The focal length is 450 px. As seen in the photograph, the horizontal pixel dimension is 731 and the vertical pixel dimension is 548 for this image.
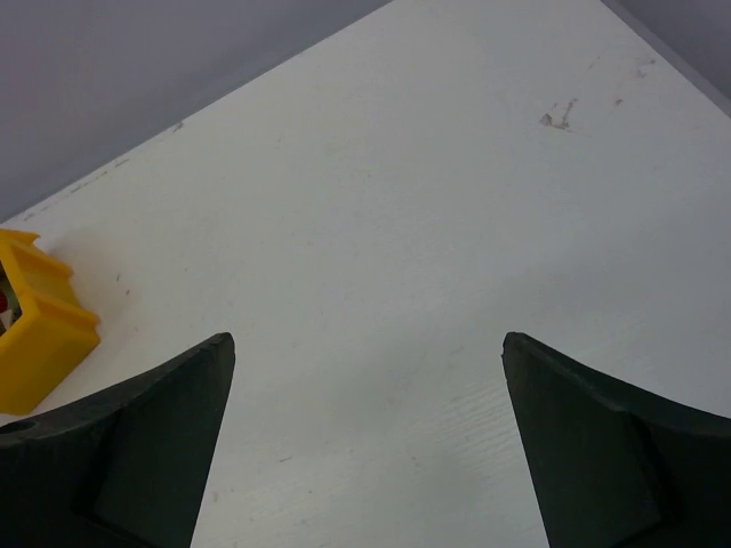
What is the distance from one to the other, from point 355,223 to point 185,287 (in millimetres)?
174

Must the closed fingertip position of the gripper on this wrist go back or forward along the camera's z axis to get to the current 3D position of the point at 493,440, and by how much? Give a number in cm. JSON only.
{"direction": "forward", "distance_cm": 13.7}

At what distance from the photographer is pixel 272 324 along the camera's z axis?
1.239 ft

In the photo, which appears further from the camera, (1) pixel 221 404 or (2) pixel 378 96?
(2) pixel 378 96

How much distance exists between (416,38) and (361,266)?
0.838ft

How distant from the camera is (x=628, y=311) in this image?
0.953 ft

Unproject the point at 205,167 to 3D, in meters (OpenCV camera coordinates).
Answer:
(-0.183, -0.123, 0.481)

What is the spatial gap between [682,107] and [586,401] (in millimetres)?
343

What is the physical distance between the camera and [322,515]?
302mm

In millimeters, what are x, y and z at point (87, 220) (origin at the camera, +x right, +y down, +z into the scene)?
(-332, -70, 514)

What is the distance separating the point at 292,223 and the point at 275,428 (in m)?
0.182

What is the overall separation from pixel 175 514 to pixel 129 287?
0.399 m

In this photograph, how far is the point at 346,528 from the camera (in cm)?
29.4

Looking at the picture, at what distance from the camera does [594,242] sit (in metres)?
0.316

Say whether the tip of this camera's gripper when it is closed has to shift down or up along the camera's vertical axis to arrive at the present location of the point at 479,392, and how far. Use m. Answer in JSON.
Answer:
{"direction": "down", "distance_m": 0.057}

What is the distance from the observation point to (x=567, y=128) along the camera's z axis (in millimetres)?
361

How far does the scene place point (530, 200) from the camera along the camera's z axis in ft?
1.137

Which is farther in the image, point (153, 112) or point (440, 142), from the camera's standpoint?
point (153, 112)

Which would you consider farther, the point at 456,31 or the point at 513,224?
the point at 456,31

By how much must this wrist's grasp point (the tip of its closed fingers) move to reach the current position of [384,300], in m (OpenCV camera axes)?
(0.009, -0.002, 0.204)

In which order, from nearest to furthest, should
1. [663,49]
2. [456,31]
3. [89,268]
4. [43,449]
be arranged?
[43,449] → [663,49] → [456,31] → [89,268]

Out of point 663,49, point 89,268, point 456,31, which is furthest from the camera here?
point 89,268

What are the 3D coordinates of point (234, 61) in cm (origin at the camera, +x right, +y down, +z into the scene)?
(-17.8, -28.0, 56.7)

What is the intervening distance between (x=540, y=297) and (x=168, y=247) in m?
0.355

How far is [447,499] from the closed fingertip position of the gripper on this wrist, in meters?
0.184

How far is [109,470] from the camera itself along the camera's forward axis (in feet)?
0.259

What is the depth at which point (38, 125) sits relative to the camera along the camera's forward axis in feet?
1.806
